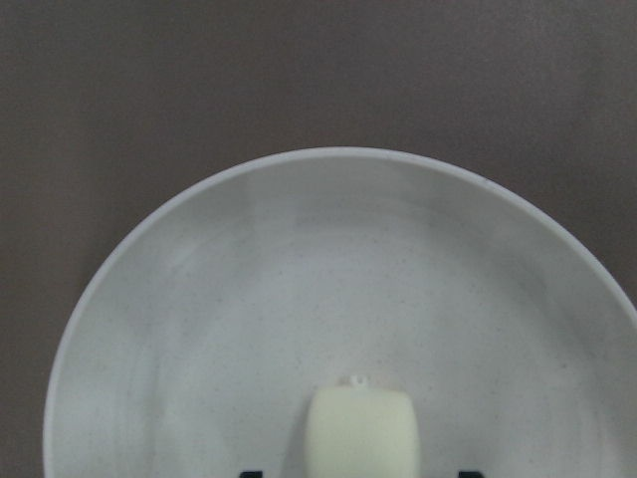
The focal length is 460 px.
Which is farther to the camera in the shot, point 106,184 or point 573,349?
point 106,184

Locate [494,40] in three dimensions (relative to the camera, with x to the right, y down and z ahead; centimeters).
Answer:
(6.1, -6.9, 16.2)

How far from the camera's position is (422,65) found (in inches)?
6.49

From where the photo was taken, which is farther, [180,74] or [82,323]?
[180,74]

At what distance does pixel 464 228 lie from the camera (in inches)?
5.94

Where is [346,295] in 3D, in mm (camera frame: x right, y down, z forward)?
(10, 21, 165)

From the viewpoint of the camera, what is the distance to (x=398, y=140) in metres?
0.166

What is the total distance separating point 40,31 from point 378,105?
0.452 feet

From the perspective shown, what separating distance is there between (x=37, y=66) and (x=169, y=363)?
12.9cm

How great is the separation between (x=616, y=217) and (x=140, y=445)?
0.620ft

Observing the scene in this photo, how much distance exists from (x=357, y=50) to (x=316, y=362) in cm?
11.5

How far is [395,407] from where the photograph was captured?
14.4cm

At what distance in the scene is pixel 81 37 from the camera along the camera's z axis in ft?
0.592

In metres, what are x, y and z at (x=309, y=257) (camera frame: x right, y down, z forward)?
(-0.004, 0.007, 0.166)

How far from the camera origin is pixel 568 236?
0.132 meters

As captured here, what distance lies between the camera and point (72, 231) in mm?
182

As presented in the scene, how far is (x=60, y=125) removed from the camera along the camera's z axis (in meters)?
0.182

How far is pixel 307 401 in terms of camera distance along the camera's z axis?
0.547 feet

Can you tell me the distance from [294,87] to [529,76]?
0.273 feet

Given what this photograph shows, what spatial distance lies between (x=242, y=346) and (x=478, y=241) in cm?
9.1
